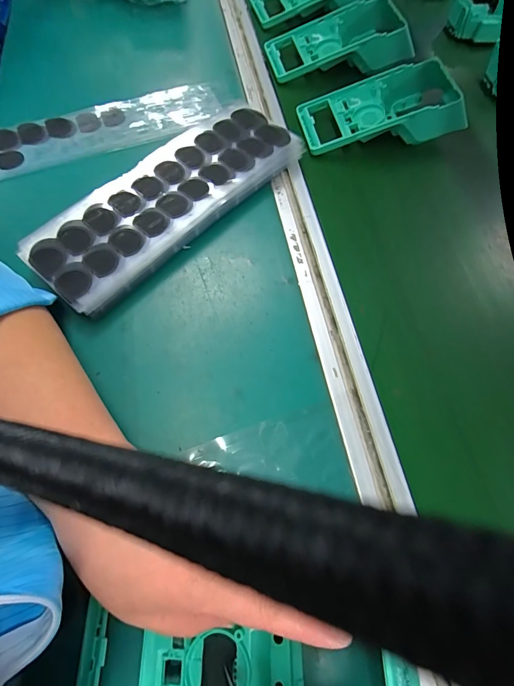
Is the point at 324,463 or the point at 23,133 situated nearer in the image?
the point at 324,463

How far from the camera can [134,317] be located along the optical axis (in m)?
0.315

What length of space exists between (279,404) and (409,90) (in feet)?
1.392

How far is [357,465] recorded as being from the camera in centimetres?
26.8

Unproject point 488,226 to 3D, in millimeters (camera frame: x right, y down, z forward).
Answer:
(360, -181, 560)

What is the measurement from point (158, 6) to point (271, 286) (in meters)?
0.525

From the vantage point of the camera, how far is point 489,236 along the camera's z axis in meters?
0.569

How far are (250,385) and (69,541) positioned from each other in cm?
15.7

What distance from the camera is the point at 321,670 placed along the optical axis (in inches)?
8.61

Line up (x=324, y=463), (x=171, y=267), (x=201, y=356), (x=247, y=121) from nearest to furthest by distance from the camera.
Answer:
(x=324, y=463) < (x=201, y=356) < (x=171, y=267) < (x=247, y=121)

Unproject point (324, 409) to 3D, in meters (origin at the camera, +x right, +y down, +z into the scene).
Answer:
(0.053, 0.052, 0.283)

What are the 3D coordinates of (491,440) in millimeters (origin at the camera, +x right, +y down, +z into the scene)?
(411, 170, 631)

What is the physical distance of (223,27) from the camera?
49.7cm

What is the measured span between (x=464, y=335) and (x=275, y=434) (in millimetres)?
531

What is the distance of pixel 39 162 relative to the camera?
387mm

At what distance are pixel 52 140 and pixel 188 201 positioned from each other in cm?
20.5

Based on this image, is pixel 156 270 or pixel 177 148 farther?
pixel 177 148

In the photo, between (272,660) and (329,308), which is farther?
(329,308)

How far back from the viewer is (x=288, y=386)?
291 mm

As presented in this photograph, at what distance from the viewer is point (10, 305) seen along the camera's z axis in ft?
0.776

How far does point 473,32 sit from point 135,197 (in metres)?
0.559

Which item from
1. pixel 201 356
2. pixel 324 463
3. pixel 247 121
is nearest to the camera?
pixel 324 463

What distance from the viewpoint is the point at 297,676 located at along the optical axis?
8.36 inches
